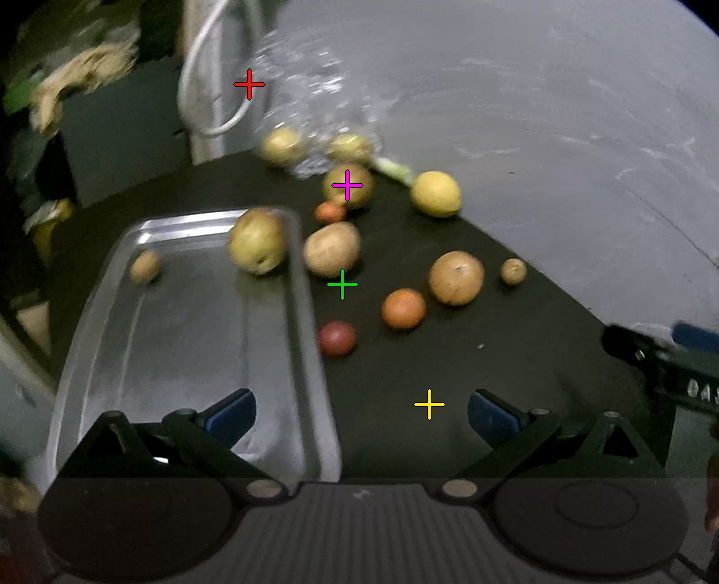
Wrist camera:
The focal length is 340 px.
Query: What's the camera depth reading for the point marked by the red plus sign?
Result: ~58.7 cm
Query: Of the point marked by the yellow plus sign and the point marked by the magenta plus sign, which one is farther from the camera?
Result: the point marked by the magenta plus sign
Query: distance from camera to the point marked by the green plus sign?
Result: ~29.5 cm
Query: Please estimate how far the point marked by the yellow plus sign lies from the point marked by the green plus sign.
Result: ~13.0 cm
